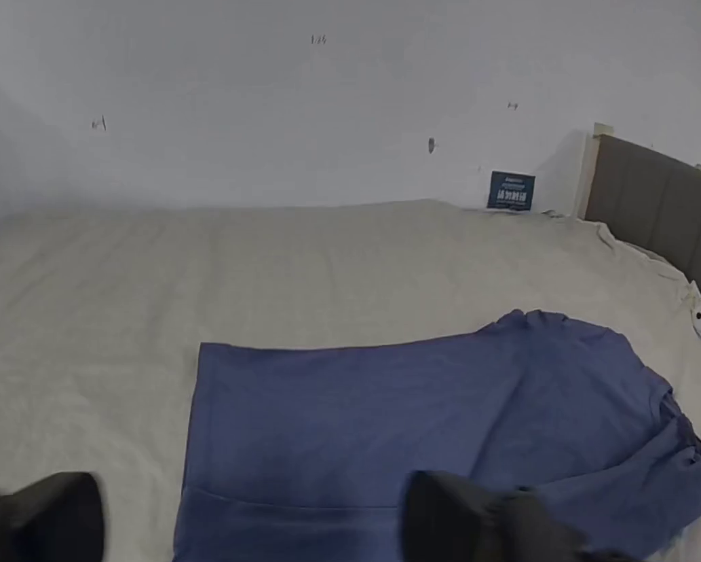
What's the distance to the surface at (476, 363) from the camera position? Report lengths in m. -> 0.495 m
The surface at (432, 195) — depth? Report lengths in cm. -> 119.4 cm
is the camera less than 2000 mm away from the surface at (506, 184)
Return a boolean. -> true
